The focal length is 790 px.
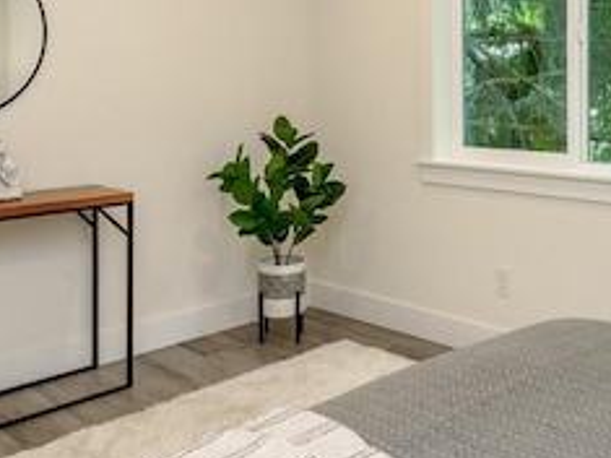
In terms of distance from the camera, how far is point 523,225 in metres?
3.30

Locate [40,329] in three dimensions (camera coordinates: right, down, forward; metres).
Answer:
(-1.06, 0.39, 3.65)

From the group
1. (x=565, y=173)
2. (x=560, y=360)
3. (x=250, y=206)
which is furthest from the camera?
(x=250, y=206)

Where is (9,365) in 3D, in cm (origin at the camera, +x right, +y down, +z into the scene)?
(-115, 52, 359)

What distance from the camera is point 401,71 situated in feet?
12.2

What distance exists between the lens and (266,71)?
412 centimetres

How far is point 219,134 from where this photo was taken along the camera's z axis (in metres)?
4.01

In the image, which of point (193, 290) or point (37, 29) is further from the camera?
point (193, 290)

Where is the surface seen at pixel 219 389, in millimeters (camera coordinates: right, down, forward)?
(-308, 615, 3377)

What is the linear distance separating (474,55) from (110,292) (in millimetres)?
1961

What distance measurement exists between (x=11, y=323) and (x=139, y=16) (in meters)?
1.40

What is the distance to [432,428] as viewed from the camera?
1463mm

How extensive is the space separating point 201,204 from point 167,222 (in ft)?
0.63

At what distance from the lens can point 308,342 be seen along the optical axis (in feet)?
12.8

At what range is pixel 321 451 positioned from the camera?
4.46 ft

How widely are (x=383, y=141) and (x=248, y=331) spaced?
116 cm

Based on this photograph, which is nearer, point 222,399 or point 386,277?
point 222,399

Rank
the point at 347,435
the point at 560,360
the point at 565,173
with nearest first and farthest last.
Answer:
the point at 347,435
the point at 560,360
the point at 565,173

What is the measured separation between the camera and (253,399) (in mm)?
3239

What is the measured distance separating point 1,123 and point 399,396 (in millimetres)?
2374

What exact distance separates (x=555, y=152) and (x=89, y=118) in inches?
79.7

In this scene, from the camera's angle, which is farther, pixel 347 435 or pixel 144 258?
pixel 144 258

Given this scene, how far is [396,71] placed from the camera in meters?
3.76
